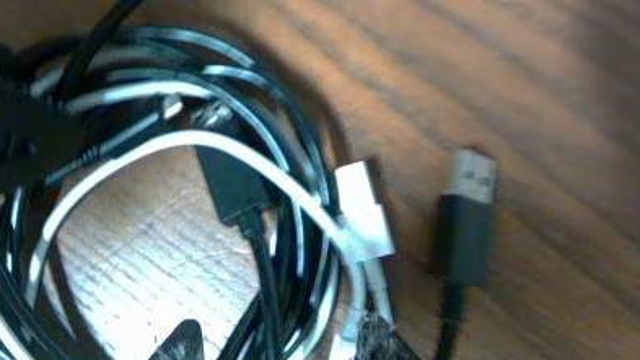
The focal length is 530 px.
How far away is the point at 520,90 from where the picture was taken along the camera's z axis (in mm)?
151

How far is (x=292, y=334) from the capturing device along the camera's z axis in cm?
14.2

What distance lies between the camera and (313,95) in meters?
0.154

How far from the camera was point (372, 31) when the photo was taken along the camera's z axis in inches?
6.13

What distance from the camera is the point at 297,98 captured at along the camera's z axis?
6.09 inches

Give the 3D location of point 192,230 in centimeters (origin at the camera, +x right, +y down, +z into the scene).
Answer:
(-3.7, 1.5, 15.2)

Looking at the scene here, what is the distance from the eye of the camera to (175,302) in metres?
0.150

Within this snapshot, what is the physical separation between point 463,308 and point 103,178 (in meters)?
0.108

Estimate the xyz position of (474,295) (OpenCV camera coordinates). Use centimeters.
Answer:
(4.1, 3.1, 14.4)

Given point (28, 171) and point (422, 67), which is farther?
point (422, 67)

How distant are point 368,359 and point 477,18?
107mm

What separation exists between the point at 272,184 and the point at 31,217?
75 mm

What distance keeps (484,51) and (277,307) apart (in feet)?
0.298

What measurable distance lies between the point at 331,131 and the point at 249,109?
0.024 meters

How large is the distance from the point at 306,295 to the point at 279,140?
0.043 metres

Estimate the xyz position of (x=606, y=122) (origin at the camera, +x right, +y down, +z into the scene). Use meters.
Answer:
(0.076, -0.015, 0.148)

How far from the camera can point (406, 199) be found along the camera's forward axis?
149mm

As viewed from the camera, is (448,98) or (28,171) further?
(448,98)

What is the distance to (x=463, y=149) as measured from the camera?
0.149 meters

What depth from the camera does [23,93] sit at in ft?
0.387
